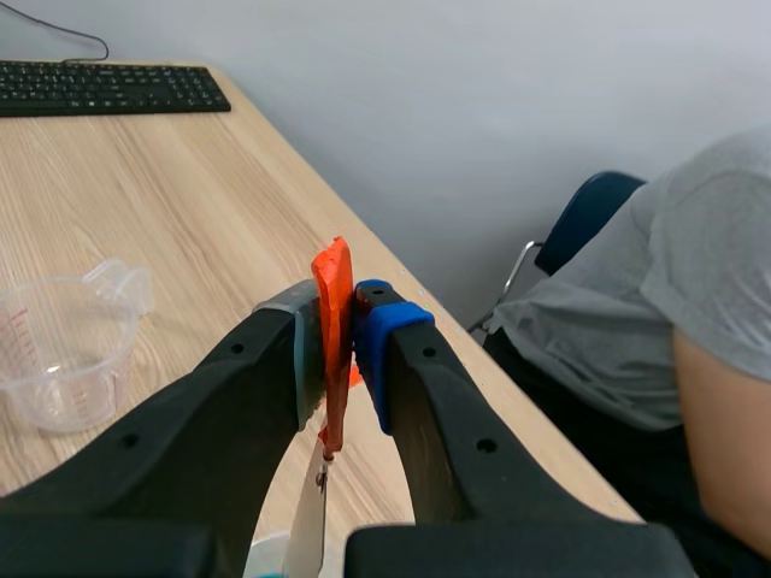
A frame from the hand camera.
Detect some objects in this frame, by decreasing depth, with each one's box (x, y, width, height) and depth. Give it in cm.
- dark blue chair: [469, 171, 176, 160]; 81.9 cm
- black keyboard: [0, 60, 231, 57]; 59.2 cm
- clear plastic measuring cup: [0, 259, 153, 173]; 37.8 cm

